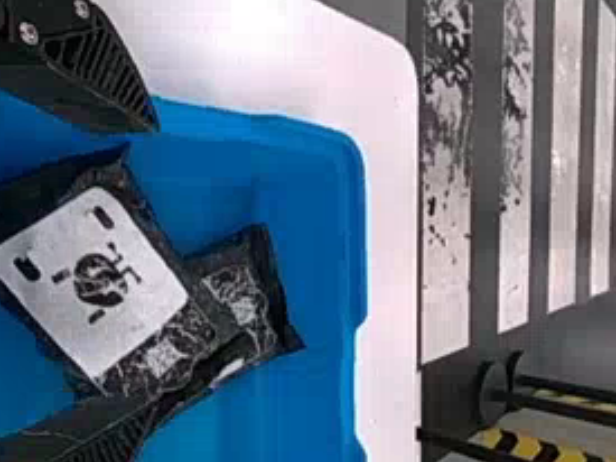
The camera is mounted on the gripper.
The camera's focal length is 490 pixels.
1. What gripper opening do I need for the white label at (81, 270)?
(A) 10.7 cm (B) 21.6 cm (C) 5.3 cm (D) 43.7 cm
(C) 5.3 cm
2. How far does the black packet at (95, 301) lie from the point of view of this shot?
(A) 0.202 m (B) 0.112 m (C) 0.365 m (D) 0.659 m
(A) 0.202 m
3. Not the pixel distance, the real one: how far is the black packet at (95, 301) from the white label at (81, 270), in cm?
1.4 cm
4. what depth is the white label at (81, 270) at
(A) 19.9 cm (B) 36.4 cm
(A) 19.9 cm
